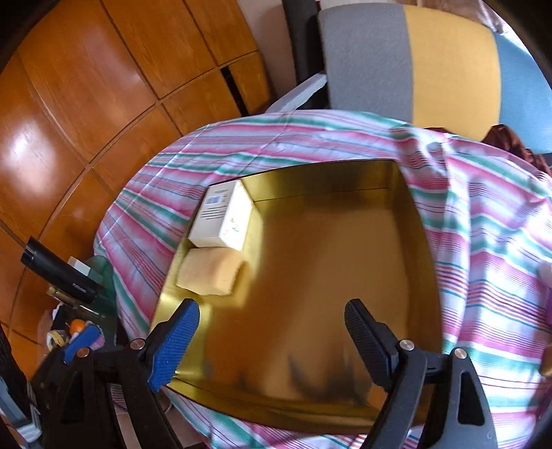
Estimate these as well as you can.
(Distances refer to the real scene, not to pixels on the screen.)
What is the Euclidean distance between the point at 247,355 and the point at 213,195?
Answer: 8.3 in.
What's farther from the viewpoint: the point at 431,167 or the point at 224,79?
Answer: The point at 224,79.
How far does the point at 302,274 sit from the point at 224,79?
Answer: 43.3 in.
